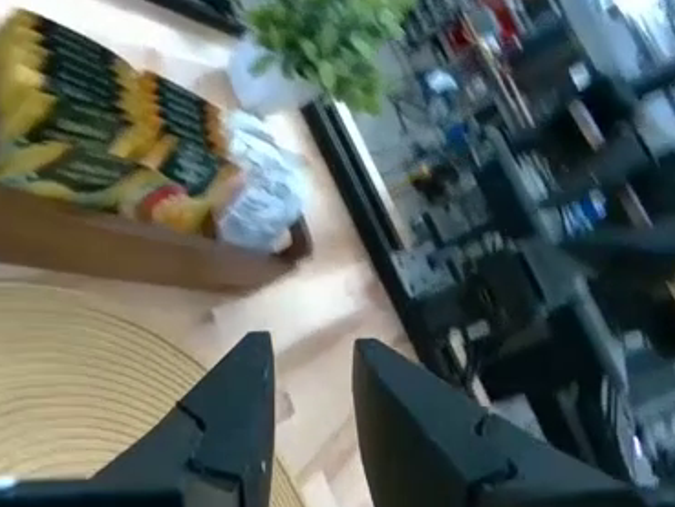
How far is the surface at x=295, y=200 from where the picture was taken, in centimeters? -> about 39.5 cm
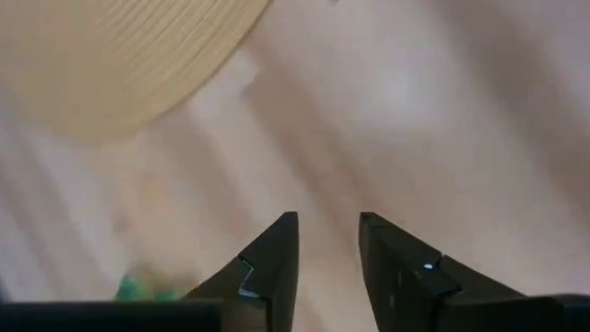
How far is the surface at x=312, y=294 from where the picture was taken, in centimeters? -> about 16.0 cm
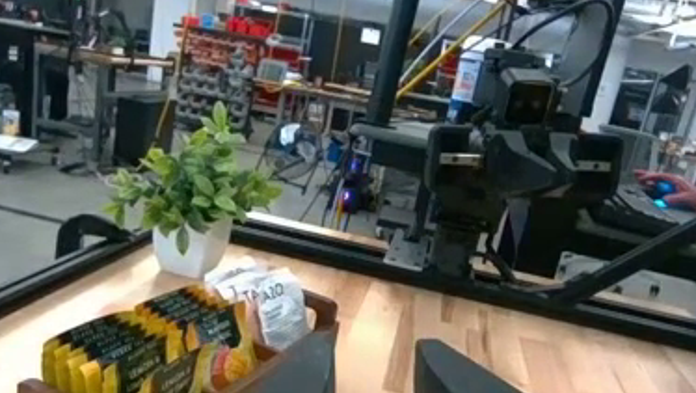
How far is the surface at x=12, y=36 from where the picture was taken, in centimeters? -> about 311.3 cm
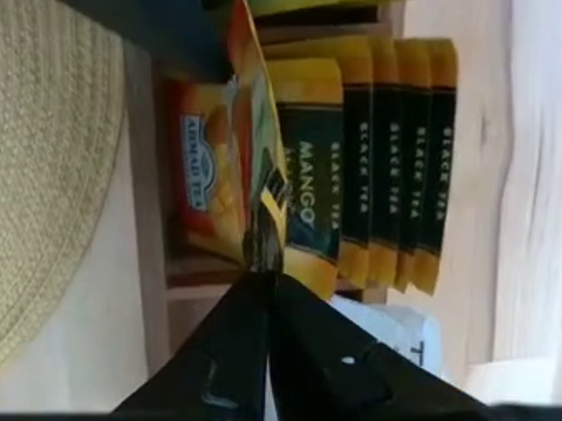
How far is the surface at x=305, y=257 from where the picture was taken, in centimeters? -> about 16.1 cm
